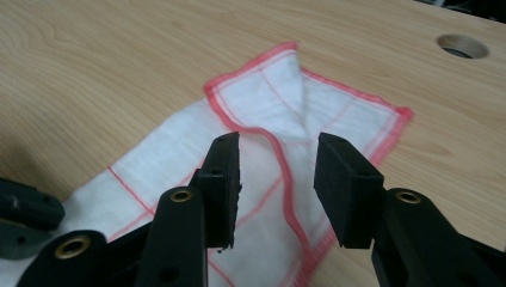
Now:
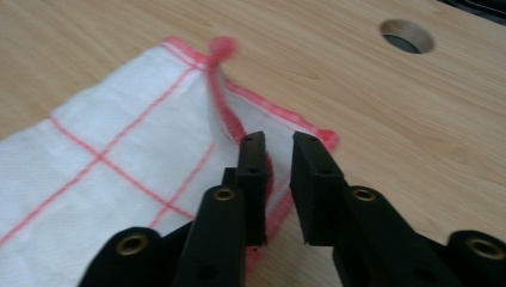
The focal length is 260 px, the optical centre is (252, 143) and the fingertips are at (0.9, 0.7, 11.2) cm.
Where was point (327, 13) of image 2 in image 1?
[390, 32]
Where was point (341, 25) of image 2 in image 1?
[403, 40]
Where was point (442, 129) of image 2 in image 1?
[503, 112]
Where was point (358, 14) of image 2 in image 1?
[417, 32]
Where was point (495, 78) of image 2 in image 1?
out of view
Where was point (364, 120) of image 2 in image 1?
[432, 104]
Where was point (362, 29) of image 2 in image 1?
[421, 42]
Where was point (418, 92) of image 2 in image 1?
[477, 86]
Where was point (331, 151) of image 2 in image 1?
[407, 122]
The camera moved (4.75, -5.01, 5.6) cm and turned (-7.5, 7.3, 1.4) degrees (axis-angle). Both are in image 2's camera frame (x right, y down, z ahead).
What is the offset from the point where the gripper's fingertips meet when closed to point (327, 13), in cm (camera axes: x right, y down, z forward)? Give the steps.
Match in image 1: (390, 32)
Lens distortion: small
With the camera's turn undone = (390, 32) rotated by (7.5, -7.3, -1.4) degrees = (354, -6)
Parallax in x = 354 - 327 = 27 px
Pixels from centre = 354 - 252 = 102 px
Depth = (focal length * move right - pixels from centre * move ahead) / parallax = (260 * 4.75 - 102 * 5.6) / 27 = (1235 - 571.2) / 27 = 663.8 / 27 = 24.6 cm
Right of the camera = (x - centre x) * depth / focal length = (327 - 252) * 24.6 / 260 = 7.1 cm
Down from the camera = (y - centre y) * depth / focal length = (13 - 143) * 24.6 / 260 = -12.3 cm
Offset = (right, down, depth) - fingertips = (7.1, -12.3, 24.6) - (0.9, 0.7, 11.2) = (6.2, -13.0, 13.4) cm
Would the fingertips close on that exact spot? no
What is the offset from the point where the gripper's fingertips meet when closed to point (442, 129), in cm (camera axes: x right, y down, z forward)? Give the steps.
Match in image 1: (503, 112)
Lens distortion: small
With the camera's turn undone = (503, 112) rotated by (7.5, -7.3, -1.4) degrees = (450, 77)
Parallax in y = 77 - 129 = -52 px
Pixels from centre = 77 - 143 = -66 px
Depth = (focal length * move down - pixels from centre * move ahead) / parallax = (260 * (-5.01) - (-66) * 5.6) / (-52) = (-1302.6 - (-369.6)) / (-52) = -933 / (-52) = 17.9 cm
Right of the camera = (x - centre x) * depth / focal length = (442 - 252) * 17.9 / 260 = 13.1 cm
Down from the camera = (y - centre y) * depth / focal length = (129 - 143) * 17.9 / 260 = -1.0 cm
Offset = (right, down, depth) - fingertips = (13.1, -1.0, 17.9) - (0.9, 0.7, 11.2) = (12.2, -1.7, 6.7) cm
Would the fingertips close on that exact spot? no
